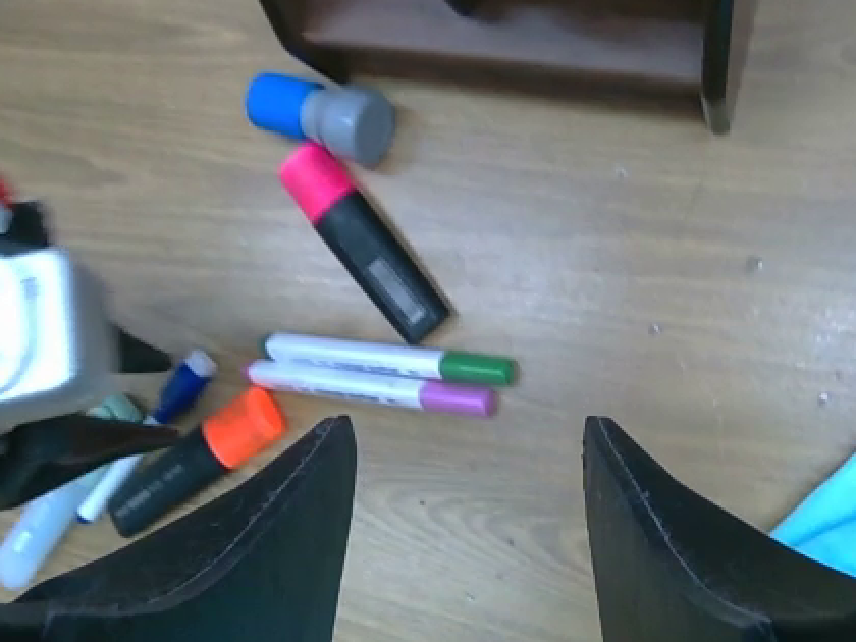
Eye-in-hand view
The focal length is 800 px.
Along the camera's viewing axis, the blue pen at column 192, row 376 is 385 millimetres out.
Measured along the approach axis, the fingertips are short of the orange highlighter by 123 millimetres.
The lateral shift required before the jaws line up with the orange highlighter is 110 millimetres to the left.
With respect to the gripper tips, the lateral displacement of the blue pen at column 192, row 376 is 140 millimetres to the left.
